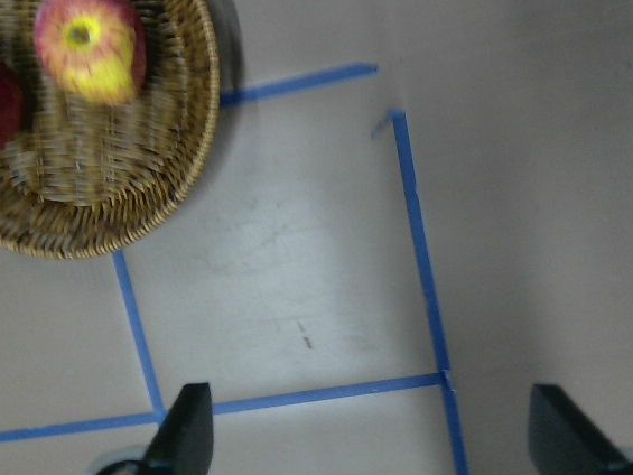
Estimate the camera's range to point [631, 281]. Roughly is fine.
15 inches
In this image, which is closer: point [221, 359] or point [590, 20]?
point [590, 20]
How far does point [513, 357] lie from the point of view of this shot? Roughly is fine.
16 inches
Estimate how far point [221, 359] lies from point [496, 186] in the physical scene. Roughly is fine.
10 inches
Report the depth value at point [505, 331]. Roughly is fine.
15 inches
